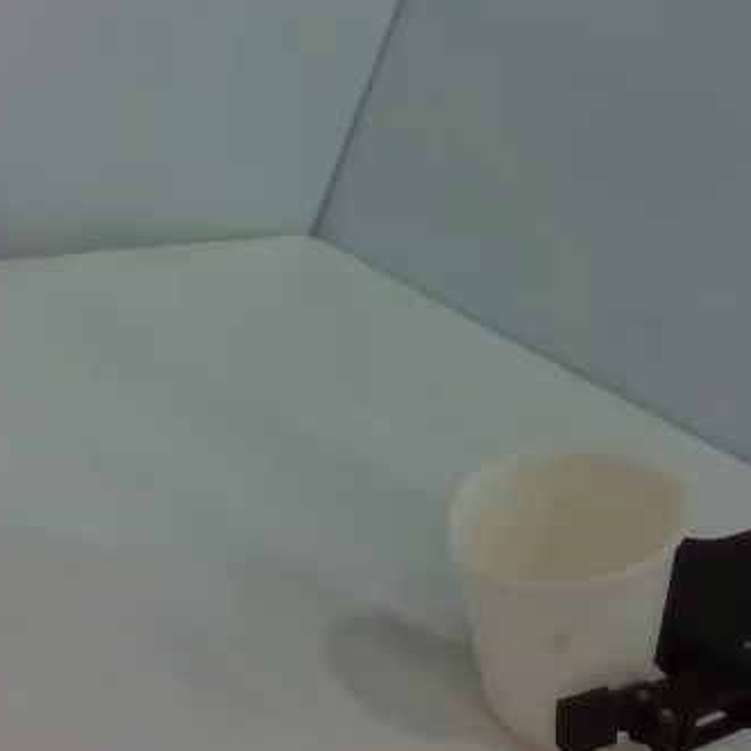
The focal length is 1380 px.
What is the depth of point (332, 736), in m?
0.423
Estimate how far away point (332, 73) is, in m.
0.917
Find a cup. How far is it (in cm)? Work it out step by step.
Location: (563, 538)
Edge pixels: (524, 737), (581, 450)
Size in pixels = √((581 − 524)² + (737 − 450)²) = 293 px
Actual size ≈ 9.8 cm
Depth = focal length × actual size ÷ size in pixels = 1380 × 9.8 ÷ 293 = 46.2 cm
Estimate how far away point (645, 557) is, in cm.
44.8
